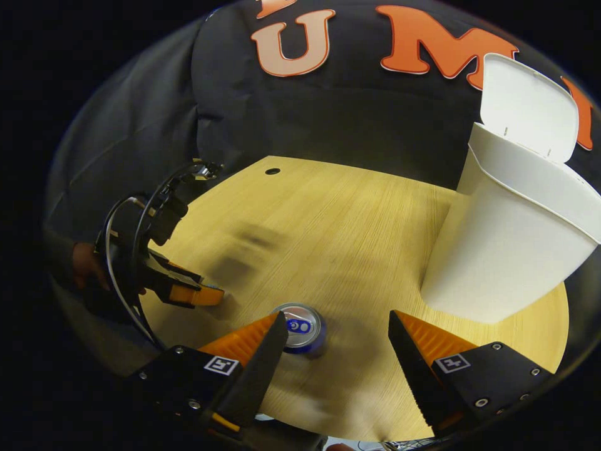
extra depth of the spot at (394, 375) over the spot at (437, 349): 0.095m
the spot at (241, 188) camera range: 0.566m
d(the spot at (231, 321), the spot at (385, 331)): 0.226m
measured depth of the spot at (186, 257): 0.373m
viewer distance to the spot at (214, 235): 0.420m
